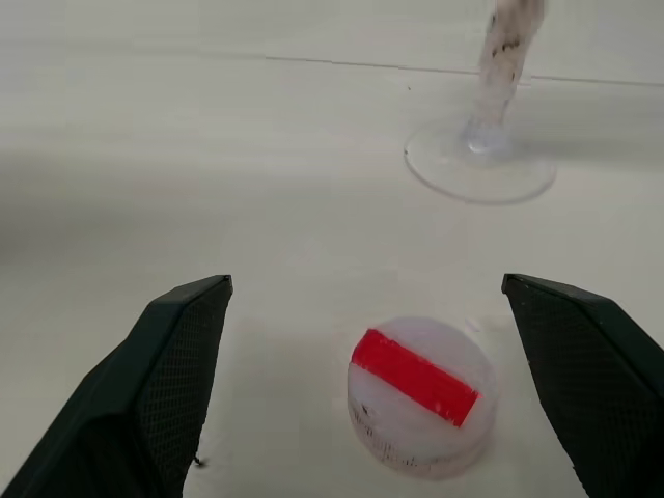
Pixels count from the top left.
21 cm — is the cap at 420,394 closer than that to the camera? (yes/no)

yes

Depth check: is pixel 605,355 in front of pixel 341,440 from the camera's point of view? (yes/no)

yes

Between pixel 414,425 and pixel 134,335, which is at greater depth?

pixel 414,425

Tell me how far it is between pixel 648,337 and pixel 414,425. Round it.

6 cm

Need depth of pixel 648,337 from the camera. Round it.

7 cm

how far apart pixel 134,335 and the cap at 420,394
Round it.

7 cm

